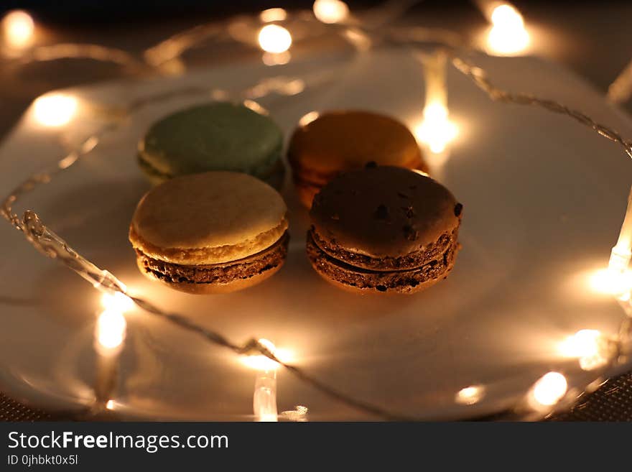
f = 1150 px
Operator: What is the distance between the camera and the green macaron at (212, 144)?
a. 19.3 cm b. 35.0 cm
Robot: b
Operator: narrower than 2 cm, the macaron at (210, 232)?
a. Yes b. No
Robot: b
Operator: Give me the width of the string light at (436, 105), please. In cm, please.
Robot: 0.8 cm
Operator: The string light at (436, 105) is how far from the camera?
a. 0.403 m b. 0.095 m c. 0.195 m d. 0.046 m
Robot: a
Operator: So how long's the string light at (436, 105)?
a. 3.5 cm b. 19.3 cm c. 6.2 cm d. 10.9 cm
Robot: a
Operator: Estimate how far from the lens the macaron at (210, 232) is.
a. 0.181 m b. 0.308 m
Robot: b
